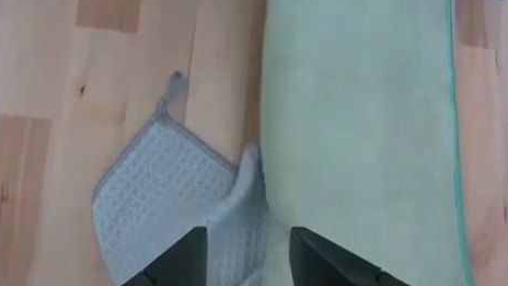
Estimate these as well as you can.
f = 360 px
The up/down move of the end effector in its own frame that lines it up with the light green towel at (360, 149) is 2 cm down.
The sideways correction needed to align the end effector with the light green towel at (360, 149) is 10 cm to the right.
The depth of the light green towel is 28 cm.
